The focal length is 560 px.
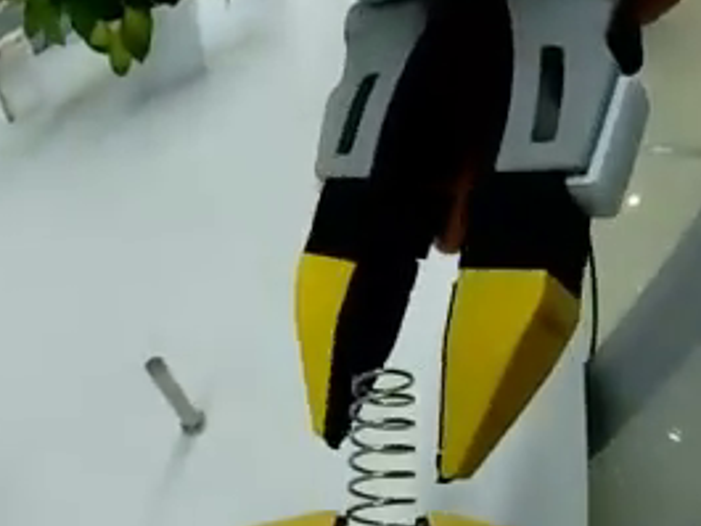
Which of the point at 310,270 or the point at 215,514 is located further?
the point at 215,514

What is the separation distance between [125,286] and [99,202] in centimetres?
16.2

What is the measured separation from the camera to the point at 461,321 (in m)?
0.116

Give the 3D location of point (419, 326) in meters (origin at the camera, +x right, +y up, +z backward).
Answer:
(0.042, -0.040, -0.345)

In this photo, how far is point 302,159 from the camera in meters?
0.525

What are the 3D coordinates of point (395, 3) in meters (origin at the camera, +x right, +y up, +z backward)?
(0.013, 0.078, -0.155)

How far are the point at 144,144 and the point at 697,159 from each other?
1.935 m

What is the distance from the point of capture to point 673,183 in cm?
169.5

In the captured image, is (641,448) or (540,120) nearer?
(540,120)

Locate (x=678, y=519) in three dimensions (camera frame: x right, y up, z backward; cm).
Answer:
(16.8, -13.5, -23.3)

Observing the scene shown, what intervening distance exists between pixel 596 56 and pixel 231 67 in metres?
0.743

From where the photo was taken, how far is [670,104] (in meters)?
2.105

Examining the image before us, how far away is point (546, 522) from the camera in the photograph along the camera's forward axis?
23.5 centimetres

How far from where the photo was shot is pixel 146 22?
0.659m

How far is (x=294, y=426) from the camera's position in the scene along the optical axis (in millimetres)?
304

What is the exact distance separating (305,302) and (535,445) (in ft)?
0.598

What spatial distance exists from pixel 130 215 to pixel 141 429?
25.2cm

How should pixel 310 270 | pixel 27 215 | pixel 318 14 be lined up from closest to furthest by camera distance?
pixel 310 270 < pixel 27 215 < pixel 318 14

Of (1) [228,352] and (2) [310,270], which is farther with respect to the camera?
(1) [228,352]

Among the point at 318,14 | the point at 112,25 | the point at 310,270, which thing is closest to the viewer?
the point at 310,270

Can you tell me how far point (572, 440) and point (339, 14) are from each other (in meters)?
0.833

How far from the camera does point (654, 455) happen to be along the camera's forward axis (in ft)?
0.849

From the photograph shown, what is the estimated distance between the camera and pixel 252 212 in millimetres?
470
